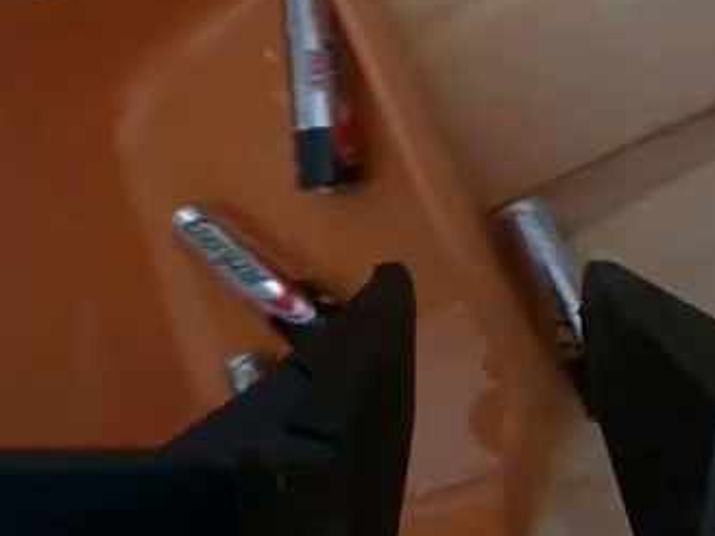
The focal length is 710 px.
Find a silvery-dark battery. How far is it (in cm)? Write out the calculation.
Pixel: (317, 42)
Endpoints: (293, 84), (349, 77)
Span in pixels = √((349 − 293)² + (84 − 77)²) = 56 px
Actual span ≈ 1.3 cm
Distance from the camera = focal length × actual span / span in pixels = 710 × 1.3 / 56 = 16.5 cm
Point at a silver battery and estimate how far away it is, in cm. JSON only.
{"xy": [543, 249], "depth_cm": 14.2}
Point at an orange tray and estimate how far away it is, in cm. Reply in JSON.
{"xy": [83, 103], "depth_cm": 19.0}
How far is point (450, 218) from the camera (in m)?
0.123
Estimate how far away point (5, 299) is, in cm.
16.4
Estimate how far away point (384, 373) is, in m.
0.076
